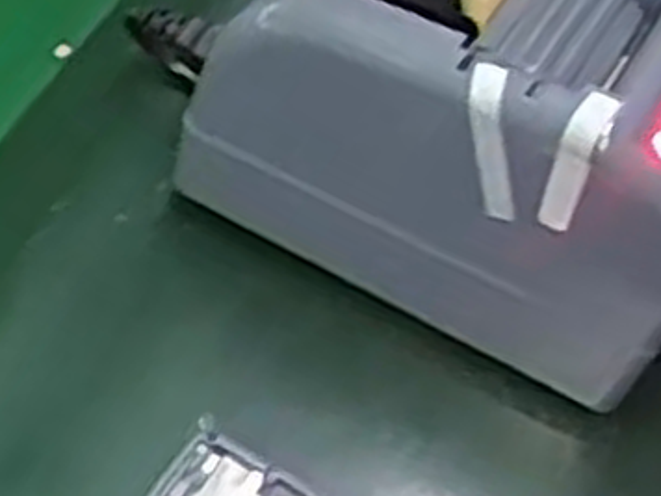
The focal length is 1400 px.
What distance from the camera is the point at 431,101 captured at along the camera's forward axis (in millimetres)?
458

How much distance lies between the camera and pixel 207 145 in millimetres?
540

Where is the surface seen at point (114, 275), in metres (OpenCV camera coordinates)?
(-0.086, 0.011, 0.560)

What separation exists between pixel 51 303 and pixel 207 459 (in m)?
0.108

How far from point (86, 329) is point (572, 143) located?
0.707 ft

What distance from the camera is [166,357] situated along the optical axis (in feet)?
1.792

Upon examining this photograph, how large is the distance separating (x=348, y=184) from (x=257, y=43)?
0.204ft

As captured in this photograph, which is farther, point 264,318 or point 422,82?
point 264,318

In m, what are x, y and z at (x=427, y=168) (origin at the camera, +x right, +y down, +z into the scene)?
(0.033, -0.027, 0.481)

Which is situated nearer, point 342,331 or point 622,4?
point 622,4

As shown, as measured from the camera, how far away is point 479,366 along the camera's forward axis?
1.763 ft

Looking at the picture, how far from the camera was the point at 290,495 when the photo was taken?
1.595 feet

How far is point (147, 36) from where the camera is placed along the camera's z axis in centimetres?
59.4

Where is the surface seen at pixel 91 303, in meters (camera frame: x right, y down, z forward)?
(-0.094, 0.022, 0.556)

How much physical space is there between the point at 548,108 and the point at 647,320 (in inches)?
3.41

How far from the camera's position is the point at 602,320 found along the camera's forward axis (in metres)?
0.490

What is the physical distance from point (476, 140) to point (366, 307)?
114mm

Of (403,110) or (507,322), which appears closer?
(403,110)

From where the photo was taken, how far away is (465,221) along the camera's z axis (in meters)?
0.488

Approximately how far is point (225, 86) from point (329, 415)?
0.429 ft

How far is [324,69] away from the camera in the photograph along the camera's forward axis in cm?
47.3
